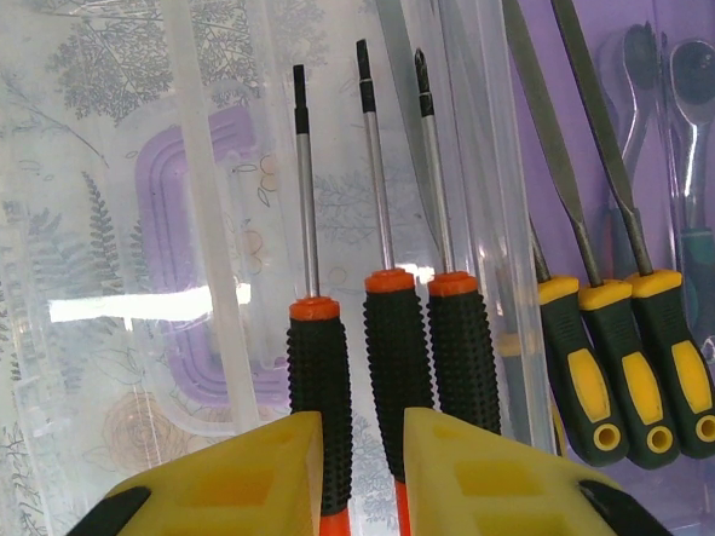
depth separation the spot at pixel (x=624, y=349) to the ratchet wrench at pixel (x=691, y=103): 7.2 centimeters
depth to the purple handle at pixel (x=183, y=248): 21.0 centimeters
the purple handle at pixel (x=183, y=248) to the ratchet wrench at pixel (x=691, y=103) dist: 24.2 centimeters
